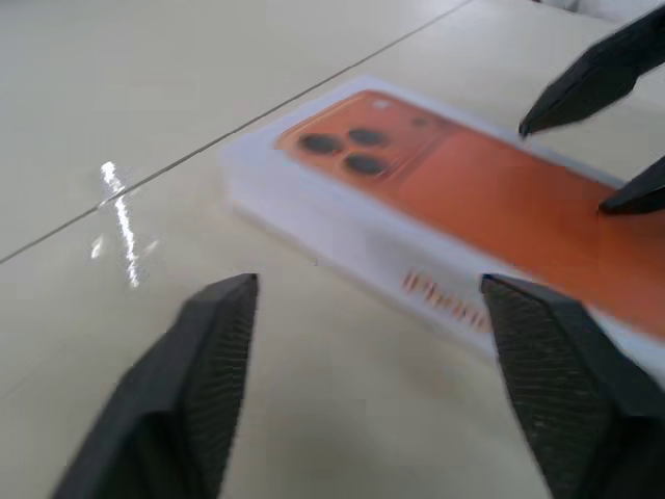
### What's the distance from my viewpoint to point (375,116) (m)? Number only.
0.199

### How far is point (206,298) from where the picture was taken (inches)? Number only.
3.2

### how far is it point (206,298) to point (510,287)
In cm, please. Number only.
6.5

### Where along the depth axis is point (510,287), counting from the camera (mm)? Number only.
91

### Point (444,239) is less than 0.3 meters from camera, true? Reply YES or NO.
YES

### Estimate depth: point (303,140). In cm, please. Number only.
17.6

